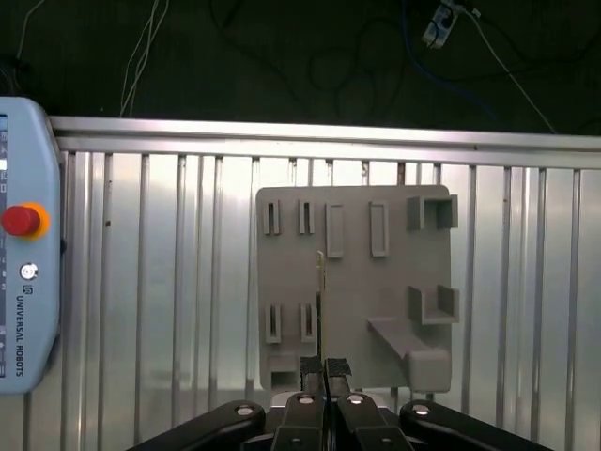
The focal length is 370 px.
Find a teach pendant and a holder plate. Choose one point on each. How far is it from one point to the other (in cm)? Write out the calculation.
Teach pendant: at (28, 254), depth ≈ 36.3 cm
Holder plate: at (358, 281), depth ≈ 39.8 cm
Difference across the image ≈ 33.2 cm
Depth difference = 39.8 - 36.3 = 3.5 cm
Distance = √(difference across the image² + depth difference²) = √(33.2² + 3.5²) = 33.4 cm
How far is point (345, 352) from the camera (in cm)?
39.8
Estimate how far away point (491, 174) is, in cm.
41.1
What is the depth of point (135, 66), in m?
1.239
